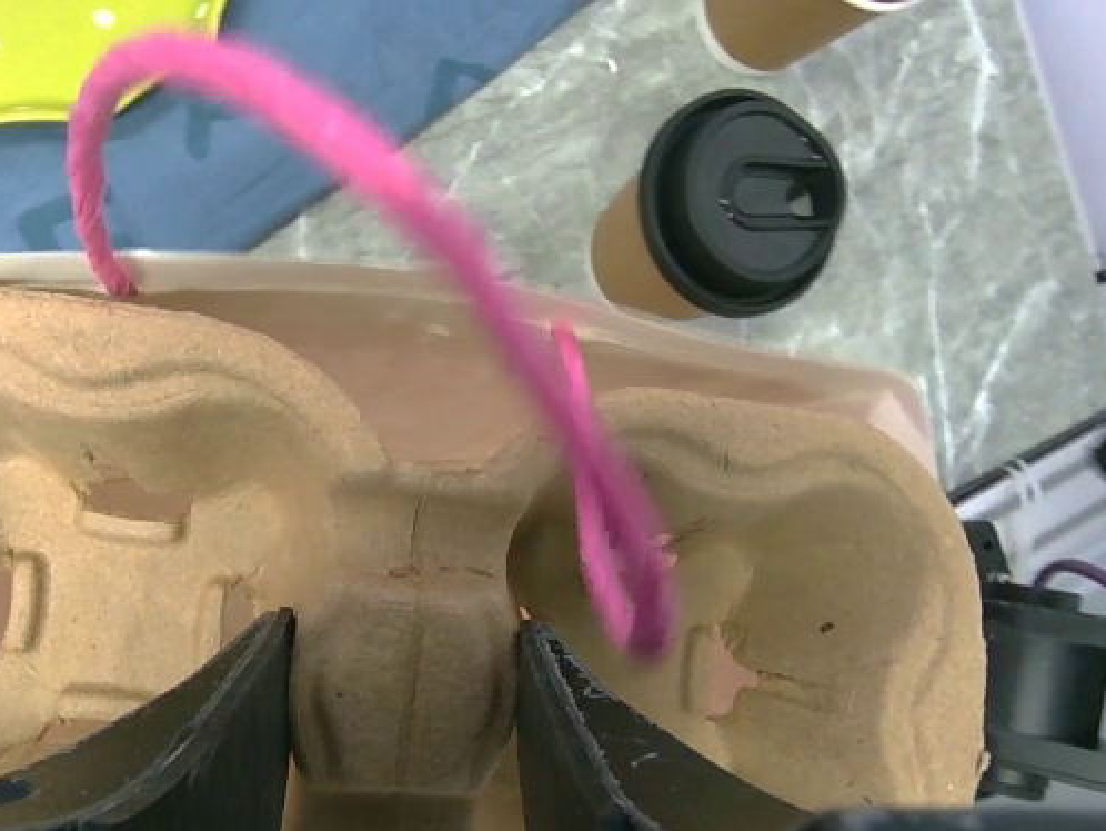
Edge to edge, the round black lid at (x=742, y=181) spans 8 cm.
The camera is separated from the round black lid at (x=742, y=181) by 34 cm.
